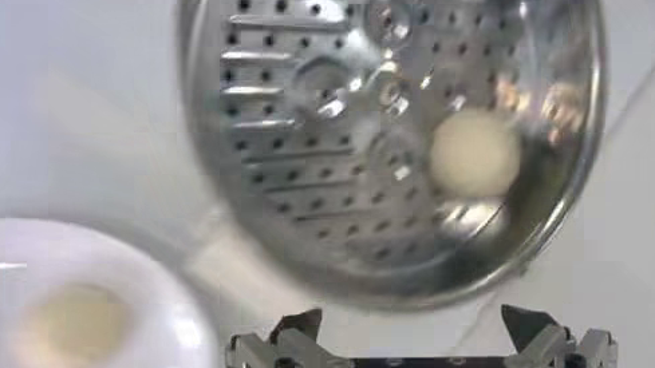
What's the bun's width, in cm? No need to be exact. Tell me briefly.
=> Around 7 centimeters, I'd say.
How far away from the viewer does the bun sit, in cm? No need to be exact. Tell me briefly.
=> Approximately 34 centimeters.
